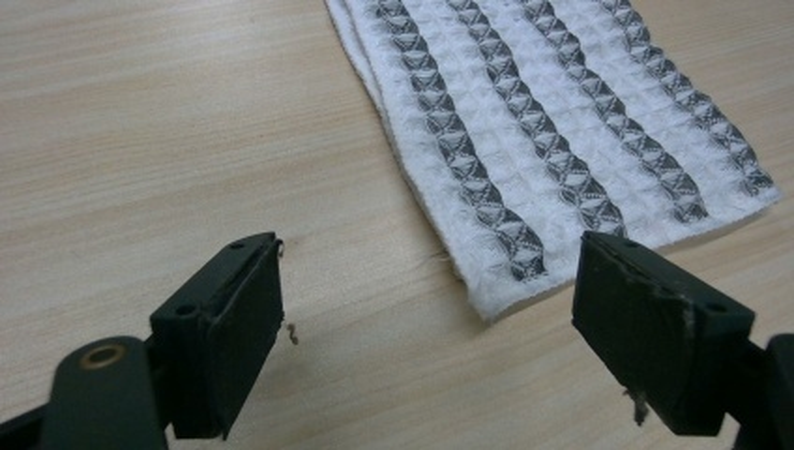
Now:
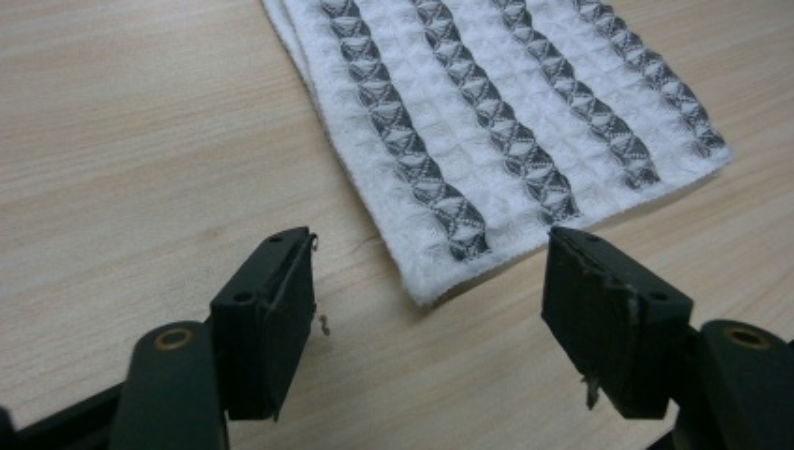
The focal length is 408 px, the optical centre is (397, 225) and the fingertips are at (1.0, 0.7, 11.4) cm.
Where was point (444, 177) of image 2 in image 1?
[504, 202]
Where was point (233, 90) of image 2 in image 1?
[307, 113]
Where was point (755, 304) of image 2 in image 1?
out of view
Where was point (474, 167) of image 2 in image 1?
[532, 195]
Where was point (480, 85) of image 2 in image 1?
[537, 118]
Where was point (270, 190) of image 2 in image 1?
[345, 205]
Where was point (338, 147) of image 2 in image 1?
[408, 169]
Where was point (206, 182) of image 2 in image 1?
[287, 196]
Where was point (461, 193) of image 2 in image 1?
[520, 218]
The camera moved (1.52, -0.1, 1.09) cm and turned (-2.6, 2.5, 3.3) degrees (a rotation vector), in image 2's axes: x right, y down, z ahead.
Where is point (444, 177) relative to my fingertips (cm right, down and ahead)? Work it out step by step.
Same point in image 1: (504, 202)
Lens distortion: small
With the camera's turn undone = (504, 202) rotated by (2.6, -2.5, -3.3) degrees = (484, 178)
Disparity in x = 484 - 444 = 40 px
Pixels from centre = 484 - 397 = 87 px
Depth = (focal length * move right - pixels from centre * move ahead) / disparity = (408 * 1.52 - 87 * 1.09) / 40 = (620.16 - 94.83) / 40 = 525.33 / 40 = 13.1 cm
Right of the camera = (x - centre x) * depth / focal length = (444 - 397) * 13.1 / 408 = 1.5 cm
Down from the camera = (y - centre y) * depth / focal length = (177 - 225) * 13.1 / 408 = -1.5 cm
From the fingertips = (right, down, depth) - fingertips = (1.5, -1.5, 13.1) - (1.0, 0.7, 11.4) = (0.5, -2.2, 1.7) cm
Would closing now pinch that exact spot? no
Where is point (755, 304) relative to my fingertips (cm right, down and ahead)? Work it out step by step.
Same point in image 1: out of view, so can't triangulate
Estimated depth: about 13.2 cm
Right of the camera = (x - centre x) * depth / focal length = (755 - 397) * 13.2 / 408 = 11.6 cm
Down from the camera = (y - centre y) * depth / focal length = (304 - 225) * 13.2 / 408 = 2.6 cm
From the fingertips = (right, down, depth) - fingertips = (11.6, 2.6, 13.2) - (1.0, 0.7, 11.4) = (10.6, 1.9, 1.8) cm
Would closing now pinch that exact spot? no
